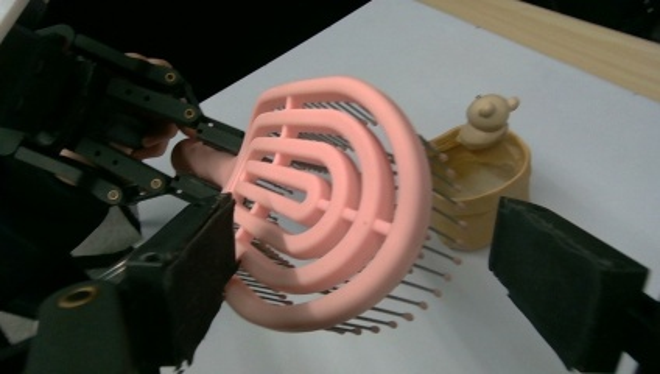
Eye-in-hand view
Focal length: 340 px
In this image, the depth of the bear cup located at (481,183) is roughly 27.7 cm.
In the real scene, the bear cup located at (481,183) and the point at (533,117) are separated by 11.2 cm, point to point.
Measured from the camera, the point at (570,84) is 33.8 cm away.
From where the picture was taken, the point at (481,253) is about 27.0 cm away.
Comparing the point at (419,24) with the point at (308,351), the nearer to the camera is the point at (308,351).
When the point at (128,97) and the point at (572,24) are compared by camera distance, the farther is the point at (572,24).
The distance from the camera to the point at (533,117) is 32.9 cm.
